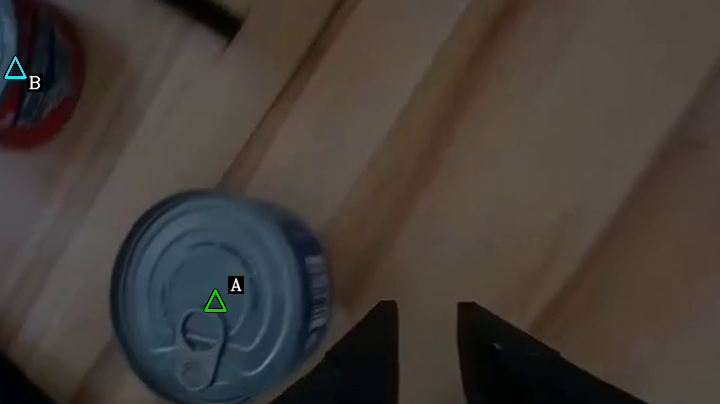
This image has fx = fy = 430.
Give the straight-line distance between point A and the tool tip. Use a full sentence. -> Point A is located 0.10 m from the end effector's fingertips.
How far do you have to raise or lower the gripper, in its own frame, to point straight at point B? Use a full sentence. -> Relative to where the jaws point in the wrist view, point B is 0.06 m up.
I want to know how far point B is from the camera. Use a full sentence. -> Measured from the camera, point B is 0.20 m away.
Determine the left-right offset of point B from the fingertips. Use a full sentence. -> Lining my fingers up with point B takes a sideways move of 0.18 m left.
